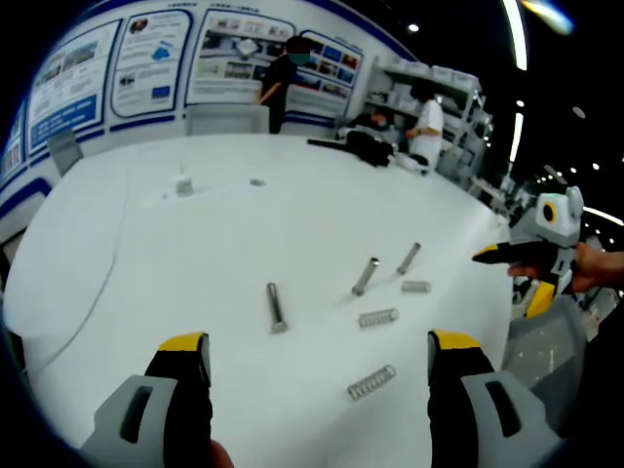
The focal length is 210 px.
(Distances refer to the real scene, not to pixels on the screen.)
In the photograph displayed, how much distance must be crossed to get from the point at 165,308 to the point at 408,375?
27.6cm

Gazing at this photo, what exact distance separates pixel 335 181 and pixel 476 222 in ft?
2.229

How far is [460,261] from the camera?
0.403 m

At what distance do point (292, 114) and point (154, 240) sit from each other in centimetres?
230.9

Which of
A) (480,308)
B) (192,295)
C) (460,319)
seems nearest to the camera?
(192,295)

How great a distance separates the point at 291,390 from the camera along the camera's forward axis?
0.148 metres

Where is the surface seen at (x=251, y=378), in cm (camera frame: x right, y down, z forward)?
(-5.8, 12.6, 14.8)

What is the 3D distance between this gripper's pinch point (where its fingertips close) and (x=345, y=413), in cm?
10.6

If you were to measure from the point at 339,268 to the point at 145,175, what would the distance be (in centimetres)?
50.7

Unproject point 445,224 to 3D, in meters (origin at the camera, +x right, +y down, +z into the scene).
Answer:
(0.405, -0.044, 0.557)

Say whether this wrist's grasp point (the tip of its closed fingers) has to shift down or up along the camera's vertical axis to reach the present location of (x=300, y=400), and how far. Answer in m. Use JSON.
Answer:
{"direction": "down", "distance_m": 0.085}

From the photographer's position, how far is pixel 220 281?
22.5cm

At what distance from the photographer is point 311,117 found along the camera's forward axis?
2210 mm

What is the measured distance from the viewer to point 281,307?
22.0cm

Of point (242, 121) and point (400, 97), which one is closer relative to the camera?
point (242, 121)

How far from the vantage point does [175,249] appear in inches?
9.39

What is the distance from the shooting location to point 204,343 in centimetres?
8.6

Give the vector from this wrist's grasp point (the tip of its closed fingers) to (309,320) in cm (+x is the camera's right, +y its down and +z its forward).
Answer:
(-1.0, 3.1, 10.0)

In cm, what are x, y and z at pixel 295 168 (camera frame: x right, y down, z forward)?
(-5.9, -21.0, 59.0)

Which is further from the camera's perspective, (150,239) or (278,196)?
(278,196)

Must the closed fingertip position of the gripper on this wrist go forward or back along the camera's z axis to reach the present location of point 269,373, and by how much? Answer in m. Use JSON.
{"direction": "forward", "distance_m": 0.042}

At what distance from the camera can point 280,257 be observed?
28.1 cm

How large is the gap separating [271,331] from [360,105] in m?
3.077

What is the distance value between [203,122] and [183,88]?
3.767ft

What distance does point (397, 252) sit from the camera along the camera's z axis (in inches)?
14.40

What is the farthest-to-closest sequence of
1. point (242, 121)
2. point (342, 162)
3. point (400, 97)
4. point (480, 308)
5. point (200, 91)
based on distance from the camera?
point (400, 97)
point (200, 91)
point (242, 121)
point (342, 162)
point (480, 308)

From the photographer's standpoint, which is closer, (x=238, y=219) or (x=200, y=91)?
(x=238, y=219)
